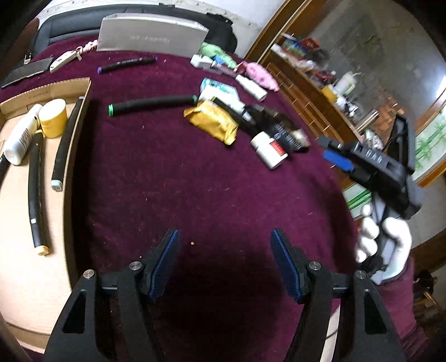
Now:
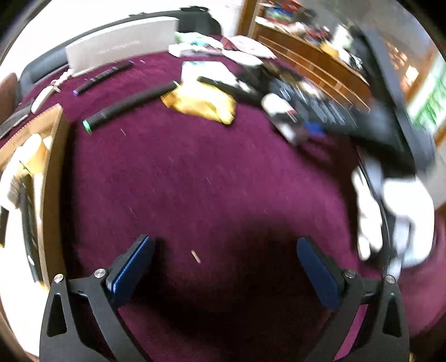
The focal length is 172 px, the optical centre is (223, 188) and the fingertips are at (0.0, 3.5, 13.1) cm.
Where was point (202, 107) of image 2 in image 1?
[212, 126]
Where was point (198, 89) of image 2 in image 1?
[214, 110]
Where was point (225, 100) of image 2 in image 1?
[232, 126]
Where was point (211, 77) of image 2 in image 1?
[223, 100]
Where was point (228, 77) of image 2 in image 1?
[237, 104]
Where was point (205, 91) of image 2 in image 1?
[218, 114]
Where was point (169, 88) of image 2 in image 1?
[188, 99]
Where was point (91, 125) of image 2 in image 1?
[114, 111]
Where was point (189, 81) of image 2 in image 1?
[205, 99]
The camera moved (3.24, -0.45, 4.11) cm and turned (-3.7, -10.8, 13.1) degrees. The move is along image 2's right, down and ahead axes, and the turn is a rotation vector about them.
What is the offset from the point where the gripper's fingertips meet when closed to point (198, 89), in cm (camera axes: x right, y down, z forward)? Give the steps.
In image 1: (214, 110)
Lens distortion: noticeable, but triangulation still works here
Corrected for the turn = (214, 110) rotated by (3.7, 10.8, -13.1) degrees = (227, 97)
Disparity in x = 227 - 198 = 29 px
Pixels from centre = 227 - 223 = 4 px
Depth = (focal length × move right - pixels from centre × move ahead) / disparity = (172 × 3.24 - 4 × 4.11) / 29 = (557.28 - 16.44) / 29 = 540.84 / 29 = 18.6 cm
Right of the camera ≈ -3.1 cm
Down from the camera ≈ -12.3 cm
Offset = (right, down, depth) - fingertips = (-3.1, -12.3, 18.6) - (0.0, 3.5, 13.1) = (-3.1, -15.8, 5.5) cm
Would the fingertips close on that exact spot? no
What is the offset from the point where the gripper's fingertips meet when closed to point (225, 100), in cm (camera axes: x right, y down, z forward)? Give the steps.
In image 1: (232, 126)
Lens distortion: small
Corrected for the turn = (232, 126) rotated by (3.7, 10.8, -13.1) degrees = (249, 108)
Disparity in x = 249 - 225 = 24 px
Pixels from centre = 249 - 223 = 26 px
Depth = (focal length × move right - pixels from centre × move ahead) / disparity = (172 × 3.24 - 26 × 4.11) / 24 = (557.28 - 106.86) / 24 = 450.42 / 24 = 18.8 cm
Right of the camera ≈ 0.3 cm
Down from the camera ≈ -10.6 cm
Offset = (right, down, depth) - fingertips = (0.3, -10.6, 18.8) - (0.0, 3.5, 13.1) = (0.3, -14.1, 5.7) cm
Would the fingertips close on that exact spot? no
